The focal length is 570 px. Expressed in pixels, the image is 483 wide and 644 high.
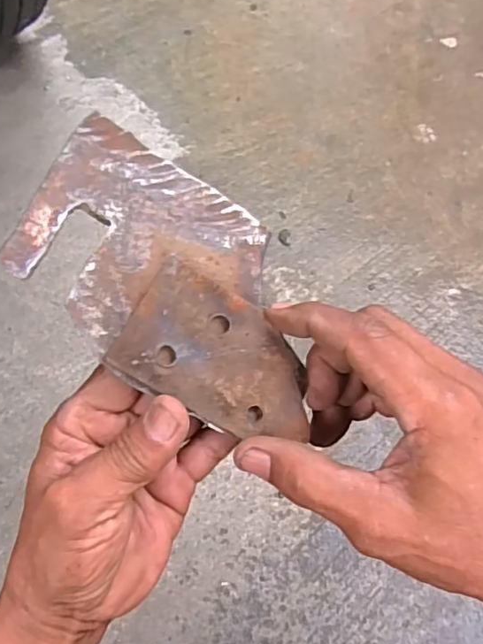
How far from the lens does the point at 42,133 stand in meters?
1.16

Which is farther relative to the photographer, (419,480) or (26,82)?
(26,82)

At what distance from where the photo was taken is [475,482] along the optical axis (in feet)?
0.70

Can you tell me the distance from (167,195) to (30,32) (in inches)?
53.92

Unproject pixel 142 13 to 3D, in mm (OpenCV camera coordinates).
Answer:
(-244, -738, 1468)

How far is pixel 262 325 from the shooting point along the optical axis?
259 mm

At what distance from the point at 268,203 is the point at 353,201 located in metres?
0.15

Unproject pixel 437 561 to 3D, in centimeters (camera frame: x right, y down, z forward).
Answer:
(7.6, 9.5, 21.8)

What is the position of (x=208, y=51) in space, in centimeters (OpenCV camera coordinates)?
(-7.7, -59.2, 134.3)

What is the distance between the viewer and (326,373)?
258 millimetres

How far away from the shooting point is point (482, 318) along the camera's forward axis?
905 millimetres

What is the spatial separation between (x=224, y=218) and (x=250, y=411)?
88 millimetres

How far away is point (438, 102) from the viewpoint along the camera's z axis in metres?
1.23

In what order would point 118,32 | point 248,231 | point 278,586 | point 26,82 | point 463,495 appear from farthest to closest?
point 118,32 → point 26,82 → point 278,586 → point 248,231 → point 463,495

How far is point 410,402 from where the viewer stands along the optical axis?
0.22 m

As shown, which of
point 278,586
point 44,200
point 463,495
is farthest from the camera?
point 278,586

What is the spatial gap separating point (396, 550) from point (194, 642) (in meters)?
0.50

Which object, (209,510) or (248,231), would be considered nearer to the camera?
(248,231)

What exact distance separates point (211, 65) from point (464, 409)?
125.0 centimetres

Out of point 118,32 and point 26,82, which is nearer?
point 26,82

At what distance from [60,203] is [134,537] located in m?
0.15

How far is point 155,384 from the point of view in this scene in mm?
243

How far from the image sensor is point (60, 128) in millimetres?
1164
